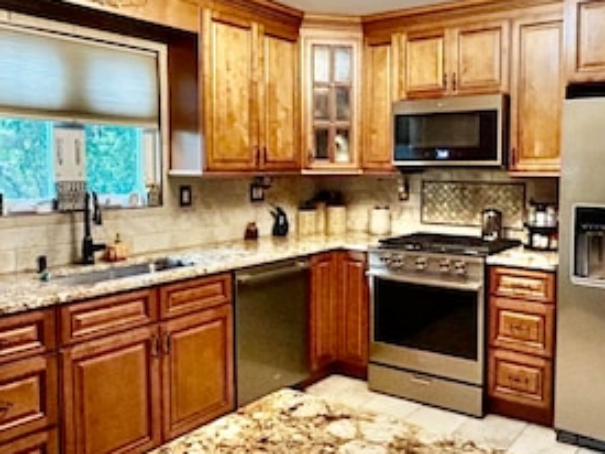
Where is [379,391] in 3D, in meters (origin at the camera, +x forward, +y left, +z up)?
(3.70, -0.51, -1.01)

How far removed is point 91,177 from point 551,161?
8.11 feet

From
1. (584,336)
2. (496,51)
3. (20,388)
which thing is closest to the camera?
(20,388)

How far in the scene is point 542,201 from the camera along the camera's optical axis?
3.51 meters

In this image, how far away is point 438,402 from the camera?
11.2 feet

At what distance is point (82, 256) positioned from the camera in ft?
10.5

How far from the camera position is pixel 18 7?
288 cm

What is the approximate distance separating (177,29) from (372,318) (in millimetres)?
2001

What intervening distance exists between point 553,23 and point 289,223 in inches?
87.4

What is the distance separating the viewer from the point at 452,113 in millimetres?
3440

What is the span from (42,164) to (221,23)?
1.21m

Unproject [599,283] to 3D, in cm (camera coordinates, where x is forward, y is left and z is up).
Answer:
(273, -146, -27)

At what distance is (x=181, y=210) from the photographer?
12.2 ft

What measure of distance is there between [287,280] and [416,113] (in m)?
1.29

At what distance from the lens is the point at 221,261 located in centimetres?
327

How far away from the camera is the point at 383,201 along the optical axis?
432 centimetres

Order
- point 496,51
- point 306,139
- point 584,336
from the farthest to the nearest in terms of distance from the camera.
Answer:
point 306,139
point 496,51
point 584,336

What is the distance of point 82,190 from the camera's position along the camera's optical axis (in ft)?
10.5

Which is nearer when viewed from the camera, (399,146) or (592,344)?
(592,344)

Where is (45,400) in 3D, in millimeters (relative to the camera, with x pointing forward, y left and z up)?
(2465, 955, -653)

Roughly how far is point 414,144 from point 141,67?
1.63 m

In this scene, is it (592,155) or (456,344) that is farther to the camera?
(456,344)
